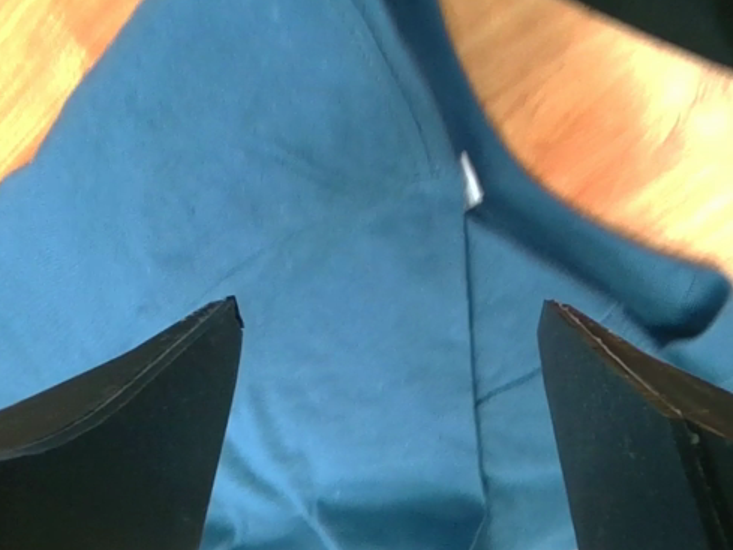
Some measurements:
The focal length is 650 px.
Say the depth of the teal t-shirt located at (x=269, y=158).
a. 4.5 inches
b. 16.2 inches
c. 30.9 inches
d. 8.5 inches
d.
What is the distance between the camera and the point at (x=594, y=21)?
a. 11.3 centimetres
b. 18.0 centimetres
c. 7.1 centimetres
b.
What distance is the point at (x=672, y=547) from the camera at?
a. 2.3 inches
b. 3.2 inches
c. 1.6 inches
b.
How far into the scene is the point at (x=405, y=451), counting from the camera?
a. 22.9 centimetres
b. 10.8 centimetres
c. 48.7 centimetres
a.
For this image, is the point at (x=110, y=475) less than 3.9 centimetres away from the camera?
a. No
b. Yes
a.
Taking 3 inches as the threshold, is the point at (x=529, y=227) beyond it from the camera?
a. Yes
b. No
a.
